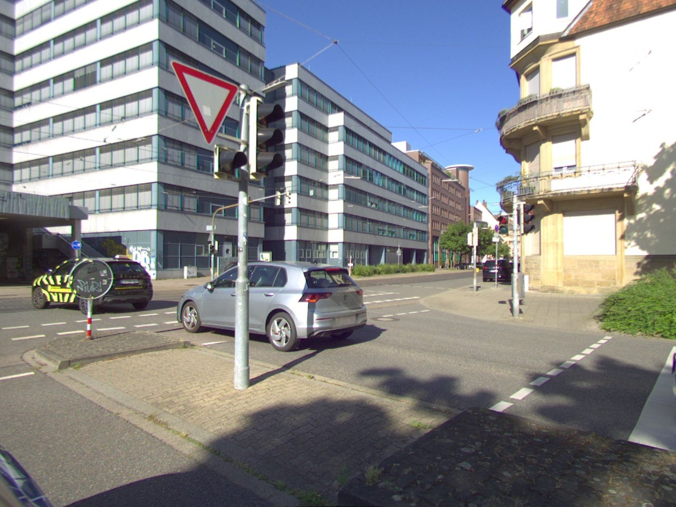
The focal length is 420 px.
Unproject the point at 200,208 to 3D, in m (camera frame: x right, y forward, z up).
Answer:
(-12.48, 38.14, 4.01)

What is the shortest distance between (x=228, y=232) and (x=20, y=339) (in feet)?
110

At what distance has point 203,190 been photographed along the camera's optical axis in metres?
38.2

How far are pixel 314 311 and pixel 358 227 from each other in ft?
174

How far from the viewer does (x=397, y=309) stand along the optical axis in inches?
544

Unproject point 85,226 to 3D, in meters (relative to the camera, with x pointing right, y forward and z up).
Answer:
(-22.82, 38.16, 2.37)

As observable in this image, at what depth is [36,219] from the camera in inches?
1258

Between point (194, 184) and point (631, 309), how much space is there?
34444 millimetres

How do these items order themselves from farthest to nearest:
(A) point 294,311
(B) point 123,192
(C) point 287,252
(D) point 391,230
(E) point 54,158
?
(D) point 391,230
(C) point 287,252
(E) point 54,158
(B) point 123,192
(A) point 294,311

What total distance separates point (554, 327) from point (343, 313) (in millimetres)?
6240

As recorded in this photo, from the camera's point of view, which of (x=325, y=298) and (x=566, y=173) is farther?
(x=566, y=173)

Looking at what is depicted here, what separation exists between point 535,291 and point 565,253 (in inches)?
88.6

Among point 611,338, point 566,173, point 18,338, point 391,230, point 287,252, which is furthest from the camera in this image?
point 391,230

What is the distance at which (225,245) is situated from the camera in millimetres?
40932

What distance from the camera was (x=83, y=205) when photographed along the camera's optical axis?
3295cm

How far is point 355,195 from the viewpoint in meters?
59.0

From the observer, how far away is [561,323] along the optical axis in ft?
35.8

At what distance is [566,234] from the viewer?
61.3 ft

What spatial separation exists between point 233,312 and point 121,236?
32835 mm

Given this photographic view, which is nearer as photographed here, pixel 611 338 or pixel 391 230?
pixel 611 338

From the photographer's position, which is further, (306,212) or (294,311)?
(306,212)

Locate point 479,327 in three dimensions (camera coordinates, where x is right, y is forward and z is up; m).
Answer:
(3.46, 10.29, -1.74)

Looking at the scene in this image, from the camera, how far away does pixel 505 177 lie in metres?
19.7
